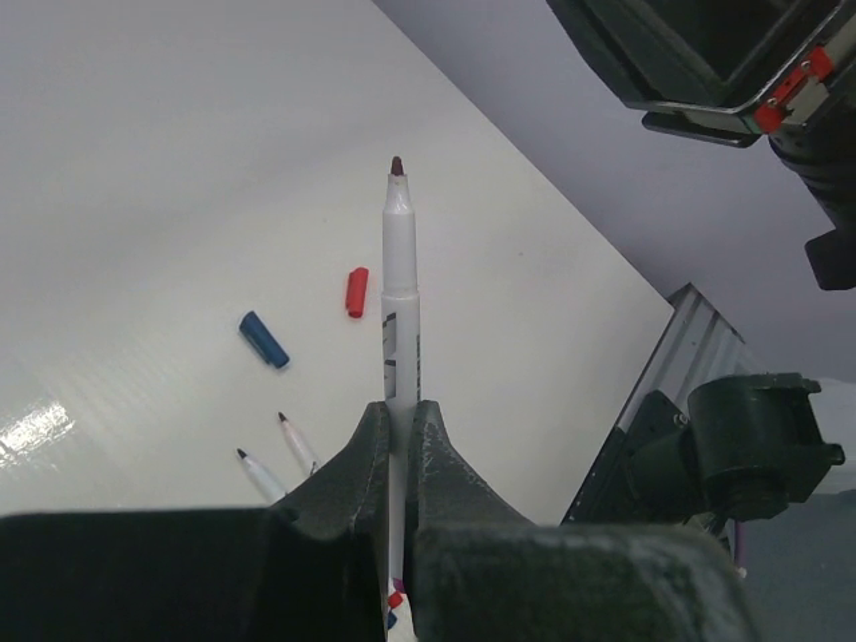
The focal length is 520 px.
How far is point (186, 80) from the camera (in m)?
0.43
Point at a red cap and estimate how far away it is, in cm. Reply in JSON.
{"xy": [357, 280], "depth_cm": 39.9}
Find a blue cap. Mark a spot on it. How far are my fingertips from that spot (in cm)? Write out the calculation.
Where the fingertips would meet: pixel (405, 413), depth ≈ 14.8 cm
Blue cap: pixel (254, 331), depth ≈ 34.1 cm
Forward = object depth - fingertip depth = 34.1 - 14.8 = 19.3 cm
Right of the fingertips ≈ -11.0 cm
Down from the fingertips ≈ -2.1 cm
Straight-line distance = sqrt(forward^2 + right^2 + down^2) = sqrt(19.3^2 + (-11.0)^2 + (-2.1)^2) = 22.3 cm
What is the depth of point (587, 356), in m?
0.50
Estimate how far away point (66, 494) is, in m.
0.26
